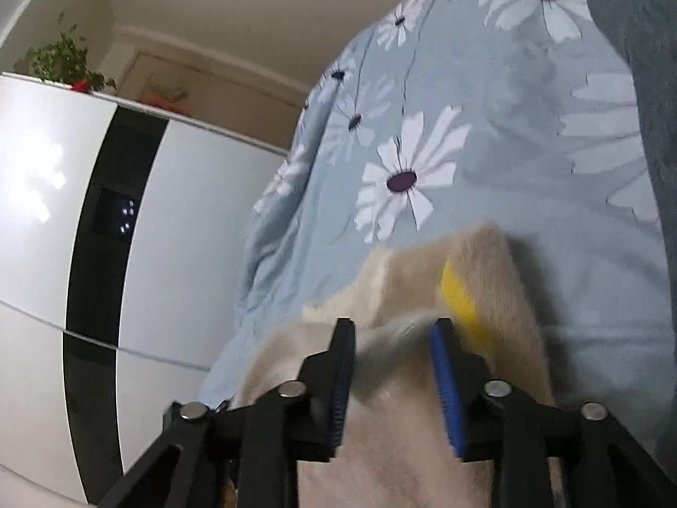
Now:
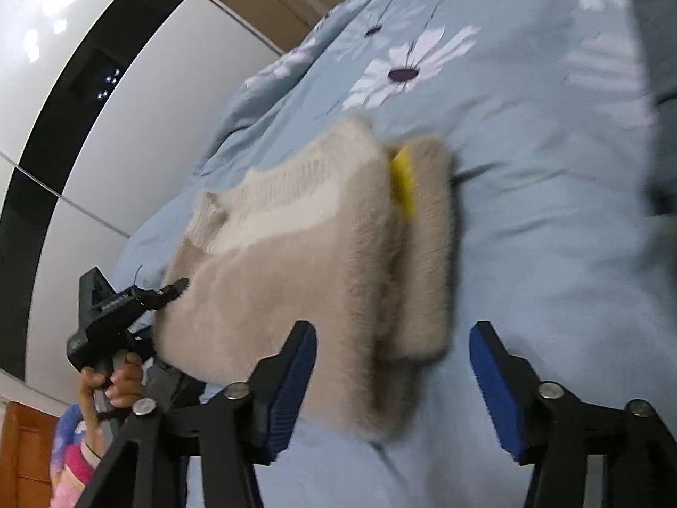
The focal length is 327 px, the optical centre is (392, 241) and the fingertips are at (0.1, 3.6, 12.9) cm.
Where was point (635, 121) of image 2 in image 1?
[655, 208]
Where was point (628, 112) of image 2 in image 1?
[647, 193]
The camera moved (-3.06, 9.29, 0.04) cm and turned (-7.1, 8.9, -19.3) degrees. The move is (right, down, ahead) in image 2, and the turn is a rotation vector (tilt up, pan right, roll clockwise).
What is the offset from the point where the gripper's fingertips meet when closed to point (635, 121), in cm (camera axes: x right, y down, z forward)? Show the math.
Same point in image 1: (655, 208)
Lens distortion: too large to triangulate
Depth: about 17.2 cm
Right of the camera: about 17.2 cm
Down from the camera: about -8.5 cm
From the fingertips = (right, down, depth) - fingertips = (17.2, -8.5, 17.2) - (0.1, 3.6, 12.9) = (17.1, -12.1, 4.3) cm
Between the fingers? no
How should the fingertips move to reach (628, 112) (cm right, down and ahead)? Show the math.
Same point in image 1: (647, 193)
Lens distortion: too large to triangulate
Depth: about 17.8 cm
Right of the camera: about 17.2 cm
Down from the camera: about -9.4 cm
From the fingertips = (right, down, depth) - fingertips = (17.2, -9.4, 17.8) - (0.1, 3.6, 12.9) = (17.1, -13.0, 4.9) cm
Between the fingers? no
